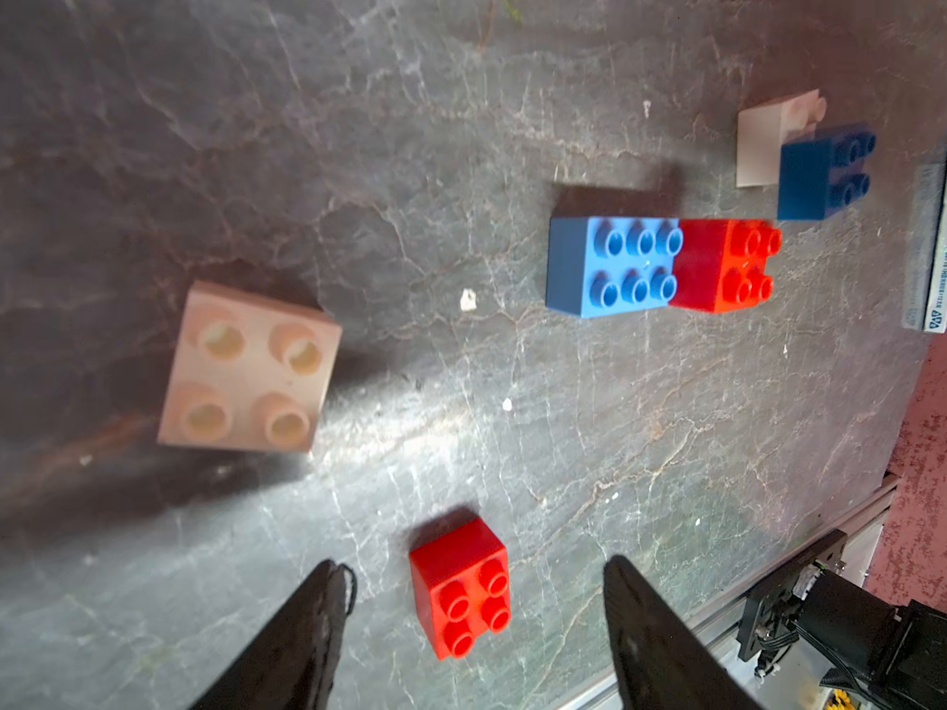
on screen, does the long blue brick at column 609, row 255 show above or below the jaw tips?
Above.
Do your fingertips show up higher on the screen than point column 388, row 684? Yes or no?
Yes.
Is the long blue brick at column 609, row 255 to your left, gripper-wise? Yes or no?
No.
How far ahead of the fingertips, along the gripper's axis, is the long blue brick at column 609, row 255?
2.7 inches forward.
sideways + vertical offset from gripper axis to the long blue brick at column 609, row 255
1.8 inches right, then 2.2 inches up.
